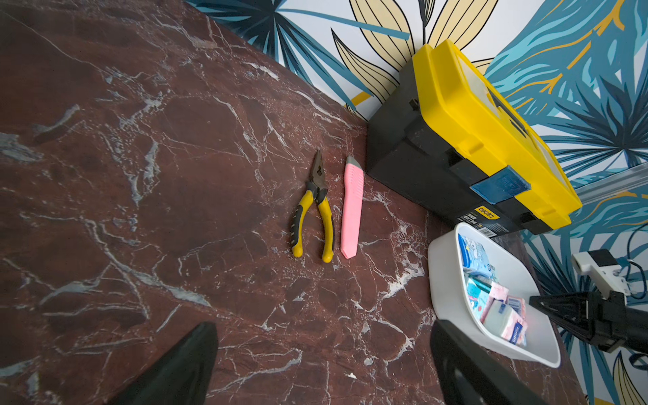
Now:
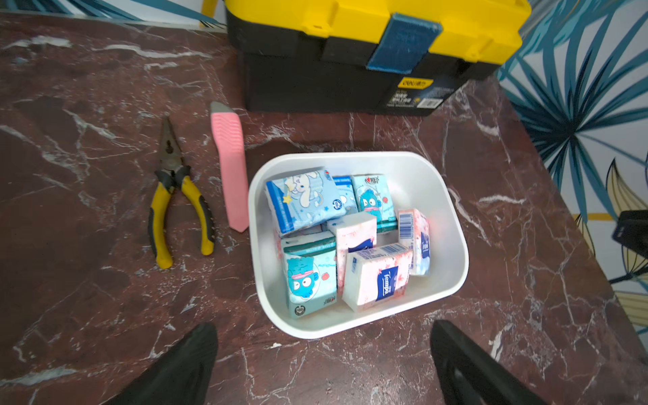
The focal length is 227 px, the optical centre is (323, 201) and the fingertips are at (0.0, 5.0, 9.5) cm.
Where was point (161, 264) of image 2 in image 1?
[297, 252]
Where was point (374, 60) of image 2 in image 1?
[478, 184]
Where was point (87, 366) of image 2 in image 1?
[219, 307]
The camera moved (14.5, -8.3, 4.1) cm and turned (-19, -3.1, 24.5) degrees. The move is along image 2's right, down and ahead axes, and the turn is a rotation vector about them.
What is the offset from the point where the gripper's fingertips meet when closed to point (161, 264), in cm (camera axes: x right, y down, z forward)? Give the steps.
Same point in image 1: (297, 252)
Lens distortion: small
Corrected for the turn = (297, 252) rotated by (19, 3.1, -24.5) degrees = (317, 181)
Disparity in x = 317 − 161 = 156 px
Pixels from centre = 317 − 323 = -6 px
Depth = (focal length × move right − pixels from centre × move ahead) / disparity = (227 × 14.5 − (-6) × 4.1) / 156 = (3291.5 − (-24.6)) / 156 = 3316.1 / 156 = 21.3 cm
Right of the camera ≈ -15.2 cm
Down from the camera ≈ 5.5 cm
Offset = (right, down, depth) − fingertips = (-15.2, 5.5, 21.3) − (0.0, 5.0, 9.5) = (-15.2, 0.5, 11.8) cm
Is that point where the fingertips would close? no
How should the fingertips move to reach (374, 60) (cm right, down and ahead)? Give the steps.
Same point in image 1: (478, 184)
Lens distortion: small
Corrected for the turn = (478, 184) rotated by (19, 3.1, -24.5) degrees = (478, 22)
Disparity in x = 478 − 374 = 104 px
Pixels from centre = 478 − 323 = 155 px
Depth = (focal length × move right − pixels from centre × move ahead) / disparity = (227 × 14.5 − 155 × 4.1) / 104 = (3291.5 − 635.5) / 104 = 2656 / 104 = 25.5 cm
Right of the camera ≈ 5.7 cm
Down from the camera ≈ -14.9 cm
Offset = (right, down, depth) − fingertips = (5.7, -14.9, 25.5) − (0.0, 5.0, 9.5) = (5.7, -19.9, 16.0) cm
Is that point where the fingertips would close? no
